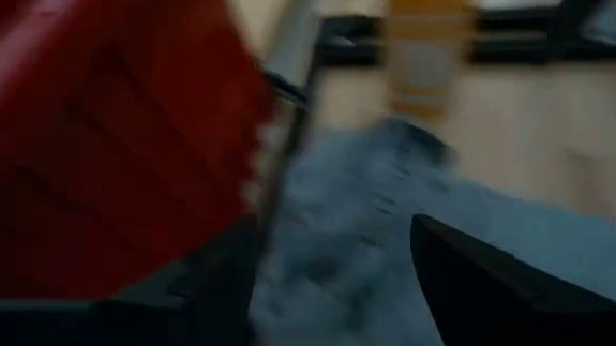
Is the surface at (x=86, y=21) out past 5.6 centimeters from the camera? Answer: yes
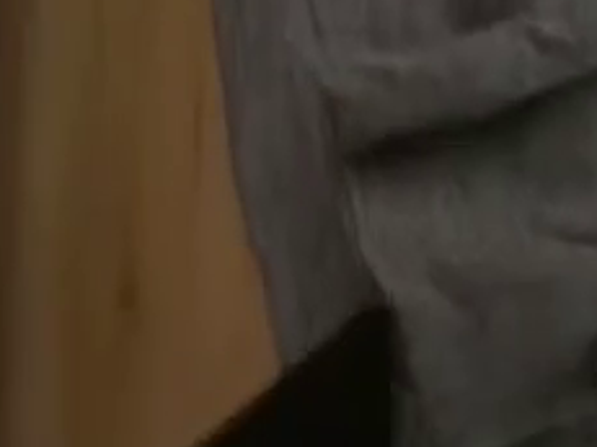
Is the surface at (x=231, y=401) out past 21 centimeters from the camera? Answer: no
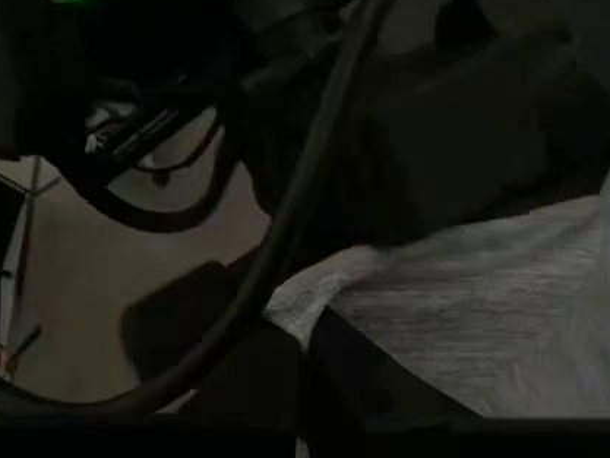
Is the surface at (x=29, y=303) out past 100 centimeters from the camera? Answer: yes
